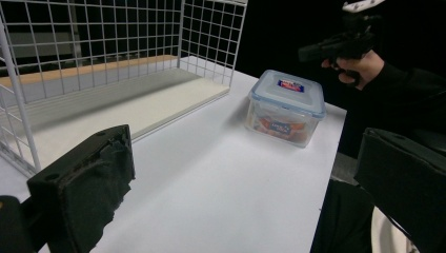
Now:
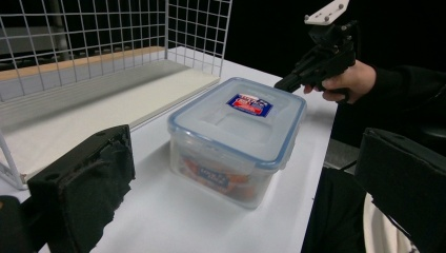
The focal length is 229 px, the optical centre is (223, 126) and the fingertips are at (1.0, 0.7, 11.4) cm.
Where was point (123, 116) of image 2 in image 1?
[137, 122]
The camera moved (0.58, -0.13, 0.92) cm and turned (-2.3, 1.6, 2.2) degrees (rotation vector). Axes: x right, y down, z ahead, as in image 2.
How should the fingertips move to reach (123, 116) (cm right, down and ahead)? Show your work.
Match in image 1: (137, 122)
Lens distortion: small
Without the rotation = (137, 122) rotated by (2.3, -1.6, -2.2) degrees = (129, 116)
Shift in x = 129 - 123 = 6 px, too small to triangulate
Depth: about 32.0 cm
Right of the camera = (x - centre x) * depth / focal length = (123 - 223) * 32.0 / 229 = -14.0 cm
Down from the camera = (y - centre y) * depth / focal length = (116 - 126) * 32.0 / 229 = -1.4 cm
Offset = (right, down, depth) - fingertips = (-14.0, -1.4, 32.0) - (1.0, 0.7, 11.4) = (-15.0, -2.1, 20.6) cm
Between the fingers? no
